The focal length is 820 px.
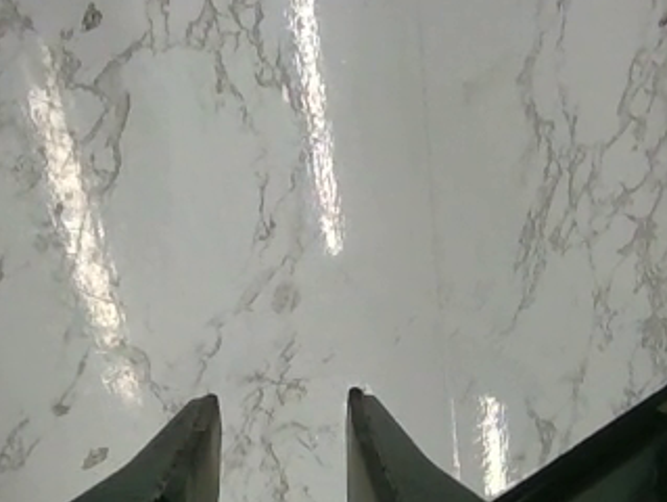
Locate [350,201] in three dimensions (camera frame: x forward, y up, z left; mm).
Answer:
(328, 19, -6)

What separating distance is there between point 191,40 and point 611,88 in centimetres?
22.7

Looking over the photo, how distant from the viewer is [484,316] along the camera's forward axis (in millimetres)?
397

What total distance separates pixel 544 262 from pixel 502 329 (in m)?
0.039

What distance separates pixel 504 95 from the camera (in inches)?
14.36

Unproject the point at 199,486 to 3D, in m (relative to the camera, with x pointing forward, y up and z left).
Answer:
(0.109, -0.032, 0.018)

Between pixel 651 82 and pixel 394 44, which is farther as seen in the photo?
pixel 651 82

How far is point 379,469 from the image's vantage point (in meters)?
0.103

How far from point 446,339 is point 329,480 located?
8.5cm

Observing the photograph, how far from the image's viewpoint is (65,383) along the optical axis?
0.273 m

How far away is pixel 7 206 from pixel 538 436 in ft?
1.045

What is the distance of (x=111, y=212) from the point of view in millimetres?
268

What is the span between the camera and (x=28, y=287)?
25.7cm

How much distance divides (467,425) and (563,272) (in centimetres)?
9.2

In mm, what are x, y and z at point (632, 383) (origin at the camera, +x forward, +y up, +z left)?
(497, -80, -179)

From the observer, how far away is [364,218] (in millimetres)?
335

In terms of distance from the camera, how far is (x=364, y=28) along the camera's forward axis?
12.24 inches

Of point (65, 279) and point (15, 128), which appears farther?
point (65, 279)

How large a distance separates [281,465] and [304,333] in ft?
0.195

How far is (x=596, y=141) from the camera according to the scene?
1.354 ft

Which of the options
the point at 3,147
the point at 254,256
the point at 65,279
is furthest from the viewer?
the point at 254,256

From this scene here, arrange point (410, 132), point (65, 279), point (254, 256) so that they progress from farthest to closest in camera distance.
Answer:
1. point (410, 132)
2. point (254, 256)
3. point (65, 279)

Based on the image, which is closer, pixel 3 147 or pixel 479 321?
pixel 3 147
